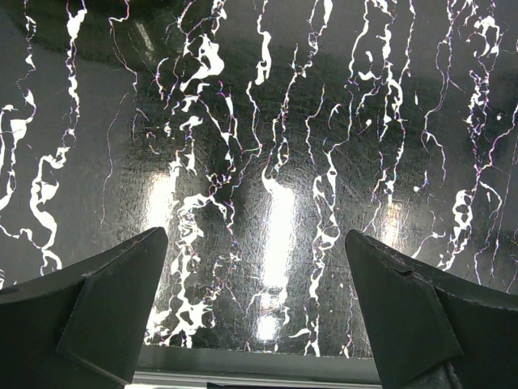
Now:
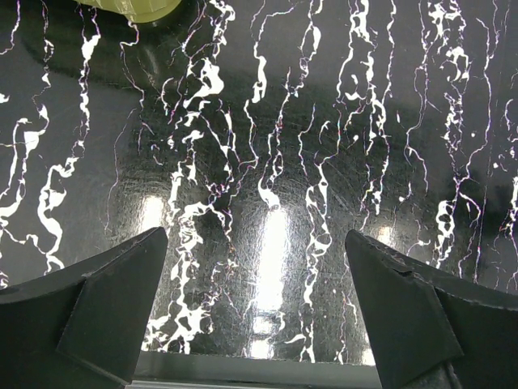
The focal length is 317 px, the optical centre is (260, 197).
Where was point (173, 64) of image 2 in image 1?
[168, 42]
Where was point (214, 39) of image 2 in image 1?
[213, 12]
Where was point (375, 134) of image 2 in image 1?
[390, 118]
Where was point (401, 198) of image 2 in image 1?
[415, 188]
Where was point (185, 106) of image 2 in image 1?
[182, 89]
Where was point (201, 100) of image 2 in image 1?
[199, 83]
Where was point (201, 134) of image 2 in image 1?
[200, 121]
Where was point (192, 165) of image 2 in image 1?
[191, 154]
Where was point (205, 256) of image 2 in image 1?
[206, 250]
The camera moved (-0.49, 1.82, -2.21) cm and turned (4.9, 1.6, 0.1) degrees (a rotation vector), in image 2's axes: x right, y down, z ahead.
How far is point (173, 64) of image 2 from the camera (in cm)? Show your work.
In image 1: (168, 42)
Lens distortion: small
With the camera's turn undone = (168, 42) rotated by (-4.9, -1.6, -0.1) degrees = (162, 73)
Disparity in x = 162 − 173 = -11 px
Pixels from centre = 162 − 260 = -98 px
Depth = (focal length × move right − pixels from centre × move ahead) ÷ disparity = (317 × (-0.49) − (-98) × (-2.21)) ÷ (-11) = (-155.33 − 216.58) ÷ (-11) = -371.91 ÷ (-11) = 33.8 cm
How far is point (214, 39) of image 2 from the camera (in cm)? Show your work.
In image 1: (213, 12)
Lens distortion: small
With the camera's turn undone = (213, 12) rotated by (-4.9, -1.6, -0.1) degrees = (206, 46)
Disparity in x = 206 − 214 = -8 px, too small to triangulate
Estimated depth ≈ 33.8 cm
